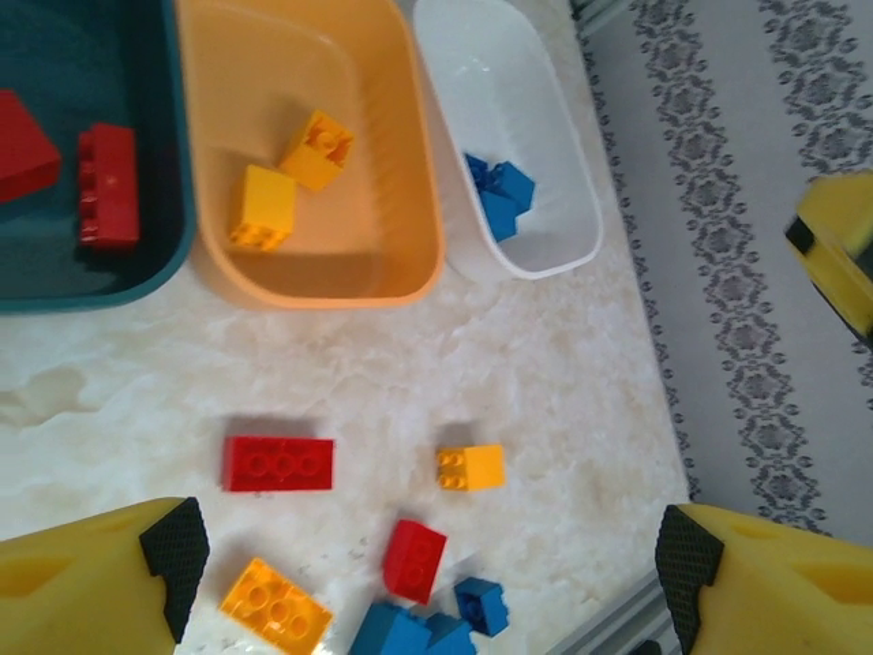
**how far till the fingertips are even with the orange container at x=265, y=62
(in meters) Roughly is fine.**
Around 0.36 meters forward.

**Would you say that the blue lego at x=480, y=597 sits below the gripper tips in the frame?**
Yes.

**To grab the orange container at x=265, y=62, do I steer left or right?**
Pretty sure it's left.

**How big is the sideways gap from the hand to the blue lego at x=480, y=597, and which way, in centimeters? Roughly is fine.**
For the blue lego at x=480, y=597: 4 centimeters right.

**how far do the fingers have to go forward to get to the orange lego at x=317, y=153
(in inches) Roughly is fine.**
About 11 inches.

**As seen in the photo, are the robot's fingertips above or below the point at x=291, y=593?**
In the photo, the robot's fingertips are above the point at x=291, y=593.

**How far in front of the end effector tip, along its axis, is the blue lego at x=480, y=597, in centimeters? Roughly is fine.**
Close to 19 centimeters.

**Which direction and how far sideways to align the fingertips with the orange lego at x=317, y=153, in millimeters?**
About 74 millimeters left.

